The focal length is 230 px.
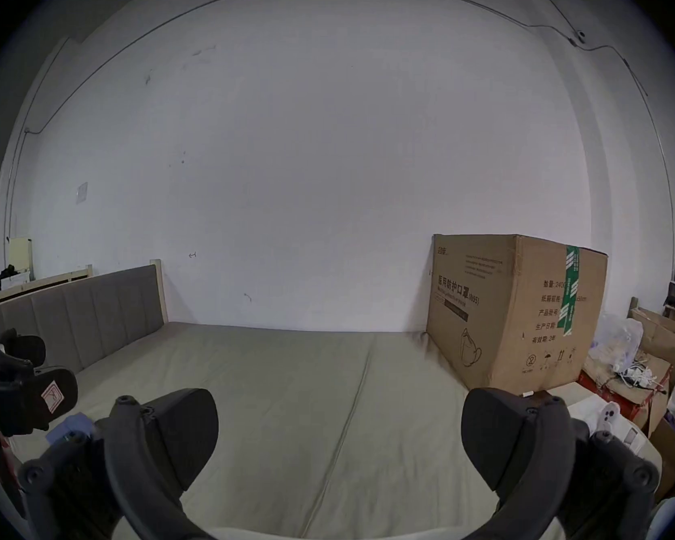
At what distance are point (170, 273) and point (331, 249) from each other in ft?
3.114

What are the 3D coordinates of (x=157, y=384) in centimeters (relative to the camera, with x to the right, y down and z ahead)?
(-60.5, 36.9, 54.5)

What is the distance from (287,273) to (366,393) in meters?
0.678

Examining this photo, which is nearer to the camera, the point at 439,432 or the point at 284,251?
the point at 439,432

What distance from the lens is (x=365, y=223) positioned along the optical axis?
105.4 cm

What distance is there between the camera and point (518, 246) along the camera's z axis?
45.6cm

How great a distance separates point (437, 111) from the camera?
0.948 meters

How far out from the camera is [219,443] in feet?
1.235

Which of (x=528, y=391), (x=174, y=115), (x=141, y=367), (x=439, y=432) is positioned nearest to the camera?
(x=439, y=432)

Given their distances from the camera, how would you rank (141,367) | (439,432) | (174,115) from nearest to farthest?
(439,432)
(141,367)
(174,115)

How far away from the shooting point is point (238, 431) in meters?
0.428

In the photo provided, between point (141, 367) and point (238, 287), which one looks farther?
point (238, 287)

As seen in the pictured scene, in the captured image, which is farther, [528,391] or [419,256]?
[419,256]

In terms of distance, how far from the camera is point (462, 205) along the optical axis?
3.348 ft

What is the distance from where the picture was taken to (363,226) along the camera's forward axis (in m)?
1.056

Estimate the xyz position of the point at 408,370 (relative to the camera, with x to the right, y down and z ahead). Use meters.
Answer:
(0.251, 0.354, 0.735)

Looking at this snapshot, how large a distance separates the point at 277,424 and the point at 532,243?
2.614 feet

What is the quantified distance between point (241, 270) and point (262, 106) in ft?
2.906

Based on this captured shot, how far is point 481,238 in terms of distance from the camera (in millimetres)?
627

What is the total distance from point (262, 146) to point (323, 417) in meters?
1.173

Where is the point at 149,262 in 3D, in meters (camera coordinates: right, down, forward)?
(-1.151, -0.065, 1.104)

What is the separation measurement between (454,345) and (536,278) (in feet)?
1.373

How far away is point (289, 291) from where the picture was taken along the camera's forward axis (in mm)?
1102
